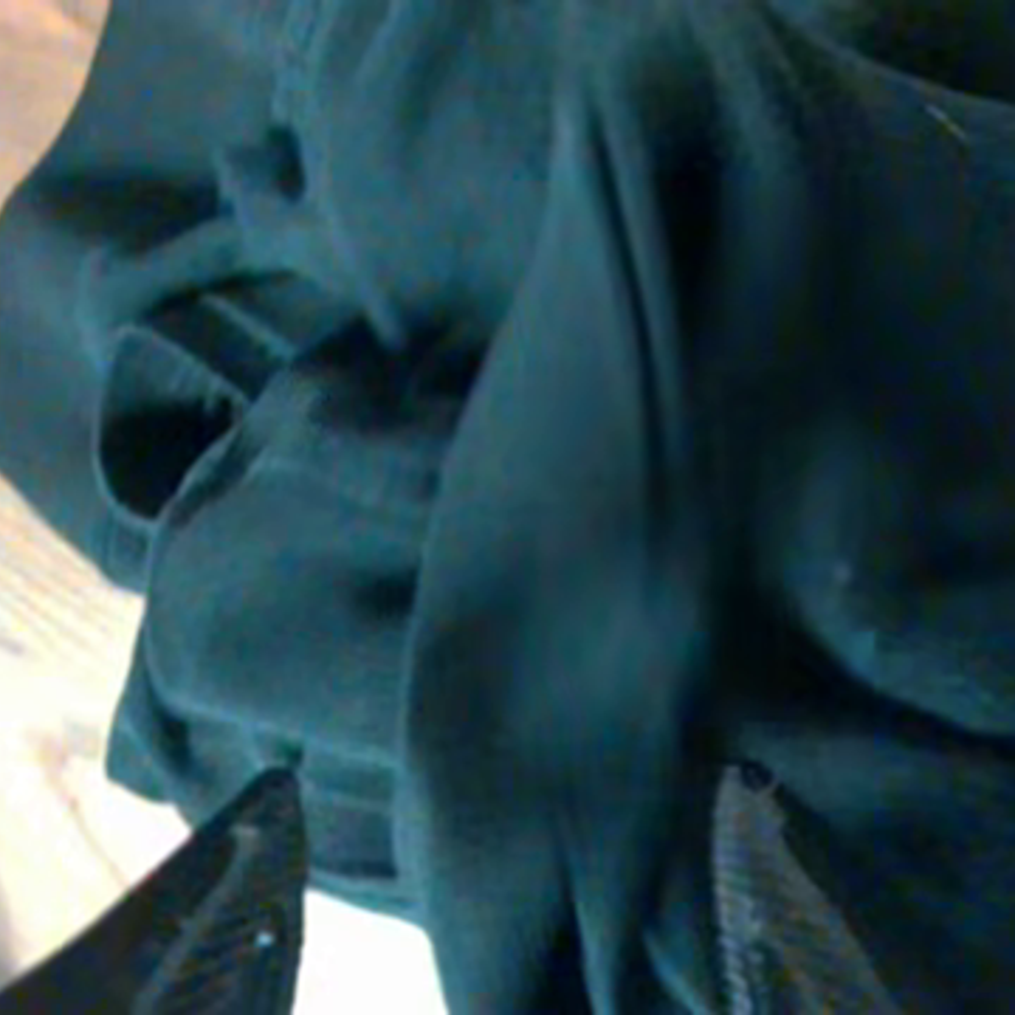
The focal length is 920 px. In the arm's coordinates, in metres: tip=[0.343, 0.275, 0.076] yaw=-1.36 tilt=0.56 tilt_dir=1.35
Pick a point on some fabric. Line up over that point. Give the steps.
Fabric: at (678, 384)
Where the gripper would land: (667, 682)
Offset right in the picture: about -0.002 m
Offset up in the picture: about 0.044 m
Picture right, in the arm's axes = (cos(yaw), sin(yaw)) = (cos(-1.36), sin(-1.36)) = (0.209, -0.978)
Picture up, in the arm's axes = (-sin(yaw), cos(yaw)) = (0.978, 0.209)
Move = offset right * picture right + offset up * picture up = -0.002 * (0.209, -0.978) + 0.044 * (0.978, 0.209) = (0.043, 0.011) m
Goal = tip + move = (0.343, 0.275) + (0.043, 0.011) = (0.386, 0.286) m
Length of the move = sqrt(0.043^2 + 0.011^2) = 0.044 m
Lined up before moving (within 0.02 m)? 0.044 >= 0.02, so no
